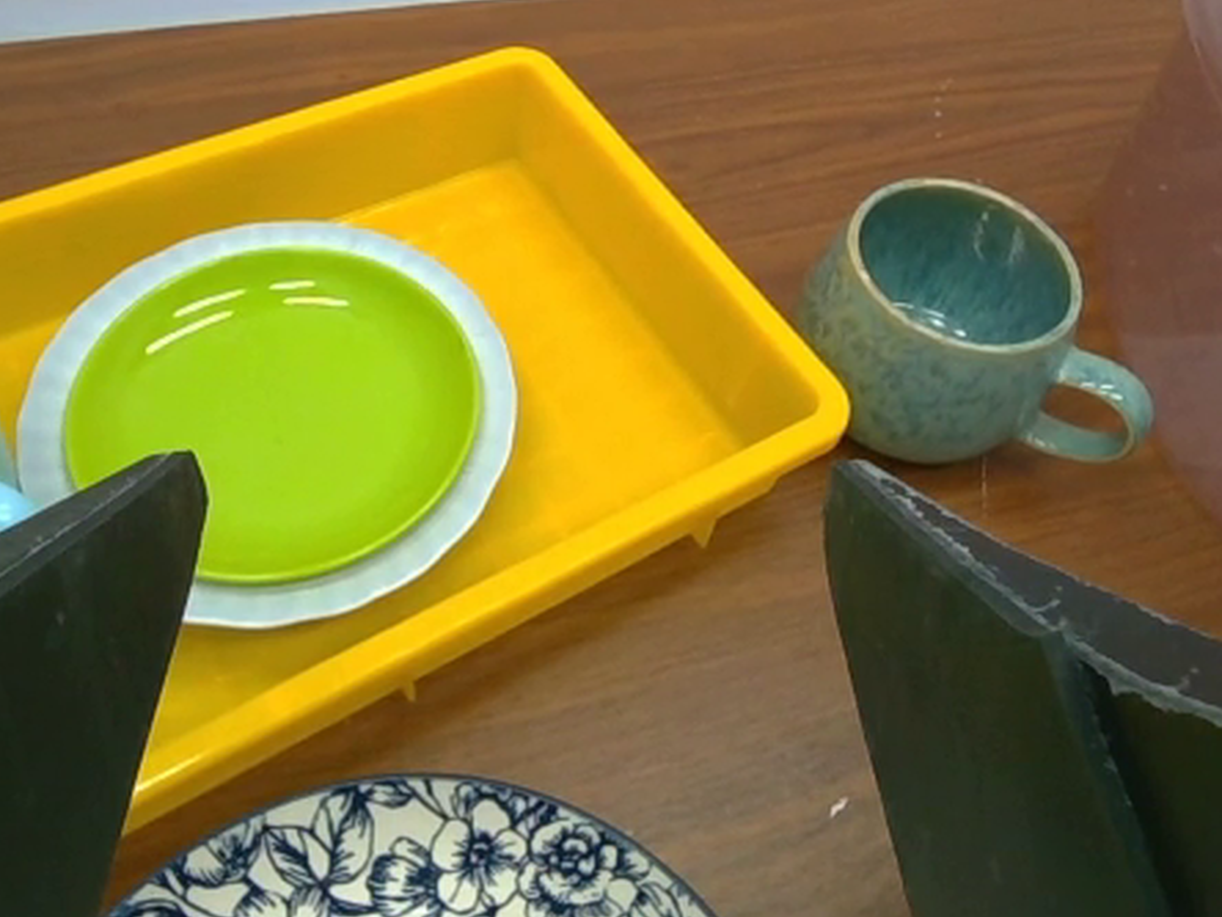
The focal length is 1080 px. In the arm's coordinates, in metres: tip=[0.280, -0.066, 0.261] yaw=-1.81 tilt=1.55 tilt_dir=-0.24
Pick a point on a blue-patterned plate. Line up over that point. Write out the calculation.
Blue-patterned plate: at (375, 866)
Going straight down, the gripper lands at: (484, 862)
Offset right in the image ≈ -0.030 m
Offset up in the image ≈ -0.001 m
Image right, in the arm's axes = (cos(yaw), sin(yaw)) = (cos(-1.81), sin(-1.81)) = (-0.237, -0.972)
Image up, in the arm's axes = (-sin(yaw), cos(yaw)) = (0.972, -0.237)
Move = offset right × image right + offset up × image up = -0.030 × (-0.237, -0.972) + (-0.001) × (0.972, -0.237) = (0.006, 0.029) m
New position = tip + move = (0.280, -0.066) + (0.006, 0.029) = (0.286, -0.037) m
Length of the move = √(0.006² + 0.029²) = 0.030 m
Lined up already (within 0.02 m)? 0.030 ≥ 0.02, so no
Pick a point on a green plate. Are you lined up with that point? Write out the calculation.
Green plate: at (320, 389)
Going straight down, the gripper lands at: (484, 862)
Offset right in the image ≈ -0.072 m
Offset up in the image ≈ 0.177 m
Image right, in the arm's axes = (cos(yaw), sin(yaw)) = (cos(-1.81), sin(-1.81)) = (-0.237, -0.972)
Image up, in the arm's axes = (-sin(yaw), cos(yaw)) = (0.972, -0.237)
Move = offset right × image right + offset up × image up = -0.072 × (-0.237, -0.972) + 0.177 × (0.972, -0.237) = (0.189, 0.028) m
New position = tip + move = (0.280, -0.066) + (0.189, 0.028) = (0.469, -0.038) m
Length of the move = √(0.189² + 0.028²) = 0.191 m
Lined up (within 0.02 m)? 0.191 ≥ 0.02, so no
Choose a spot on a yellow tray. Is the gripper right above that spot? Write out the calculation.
Yellow tray: at (670, 395)
Going straight down, the gripper lands at: (484, 862)
Offset right in the image ≈ 0.073 m
Offset up in the image ≈ 0.198 m
Image right, in the arm's axes = (cos(yaw), sin(yaw)) = (cos(-1.81), sin(-1.81)) = (-0.237, -0.972)
Image up, in the arm's axes = (-sin(yaw), cos(yaw)) = (0.972, -0.237)
Move = offset right × image right + offset up × image up = 0.073 × (-0.237, -0.972) + 0.198 × (0.972, -0.237) = (0.175, -0.118) m
New position = tip + move = (0.280, -0.066) + (0.175, -0.118) = (0.455, -0.184) m
Length of the move = √(0.175² + (-0.118)²) = 0.211 m
Lined up (within 0.02 m)? 0.211 ≥ 0.02, so no
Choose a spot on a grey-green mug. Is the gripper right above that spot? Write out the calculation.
Grey-green mug: at (945, 298)
Going straight down, the gripper lands at: (484, 862)
Offset right in the image ≈ 0.198 m
Offset up in the image ≈ 0.240 m
Image right, in the arm's axes = (cos(yaw), sin(yaw)) = (cos(-1.81), sin(-1.81)) = (-0.237, -0.972)
Image up, in the arm's axes = (-sin(yaw), cos(yaw)) = (0.972, -0.237)
Move = offset right × image right + offset up × image up = 0.198 × (-0.237, -0.972) + 0.240 × (0.972, -0.237) = (0.186, -0.249) m
New position = tip + move = (0.280, -0.066) + (0.186, -0.249) = (0.466, -0.315) m
Length of the move = √(0.186² + (-0.249)²) = 0.311 m
Lined up (within 0.02 m)? 0.311 ≥ 0.02, so no
